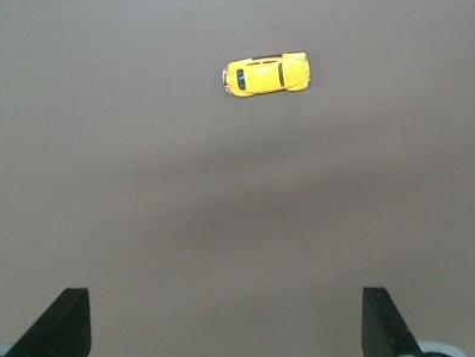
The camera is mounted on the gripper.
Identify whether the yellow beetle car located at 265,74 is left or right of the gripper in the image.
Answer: right
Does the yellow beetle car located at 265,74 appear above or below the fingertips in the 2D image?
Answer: above
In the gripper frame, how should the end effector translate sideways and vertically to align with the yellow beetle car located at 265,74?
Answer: 2.0 cm right, 8.3 cm up
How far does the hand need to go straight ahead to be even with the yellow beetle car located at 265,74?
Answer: roughly 41.3 cm
